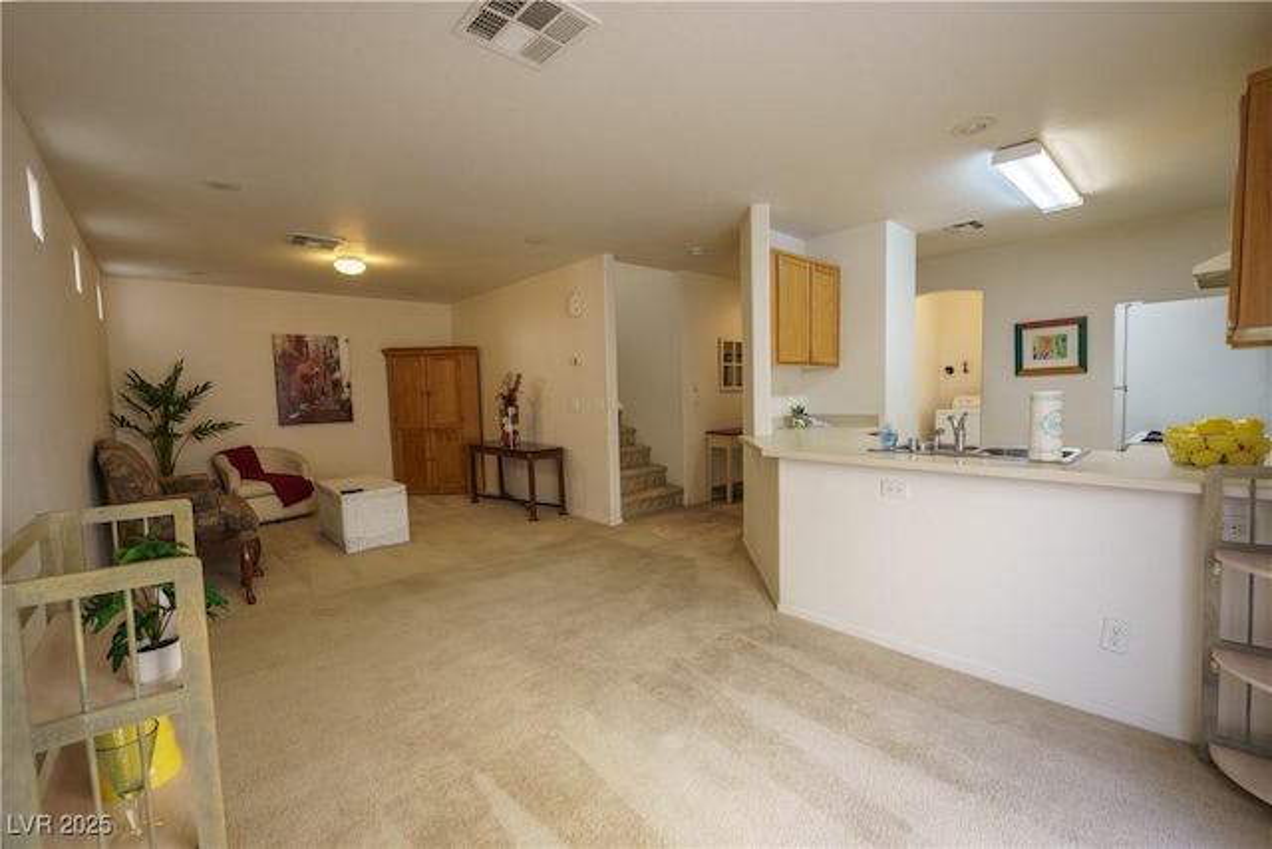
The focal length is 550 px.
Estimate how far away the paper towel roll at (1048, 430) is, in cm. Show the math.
Edge pixels: (1048, 390), (1045, 462)
Actual size ≈ 29.8 cm
Apparent size = √((1048 − 1045)² + (462 − 390)²) = 72 px
Depth = focal length × actual size ÷ apparent size = 550 × 29.8 ÷ 72 = 227.6 cm
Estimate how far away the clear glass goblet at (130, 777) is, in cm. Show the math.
Edge pixels: (145, 721), (137, 835)
Actual size ≈ 23.6 cm
Apparent size = √((145 − 137)² + (835 − 721)²) = 114 px
Depth = focal length × actual size ÷ apparent size = 550 × 23.6 ÷ 114 = 113.9 cm
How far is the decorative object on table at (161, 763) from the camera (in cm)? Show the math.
Edge pixels: (101, 781), (183, 756)
Actual size ≈ 19.9 cm
Apparent size = √((183 − 101)² + (781 − 756)²) = 86 px
Depth = focal length × actual size ÷ apparent size = 550 × 19.9 ÷ 86 = 127.3 cm
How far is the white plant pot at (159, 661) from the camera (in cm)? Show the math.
Edge pixels: (161, 641), (160, 684)
Actual size ≈ 9.7 cm
Apparent size = √((161 − 160)² + (684 − 641)²) = 43 px
Depth = focal length × actual size ÷ apparent size = 550 × 9.7 ÷ 43 = 124.1 cm
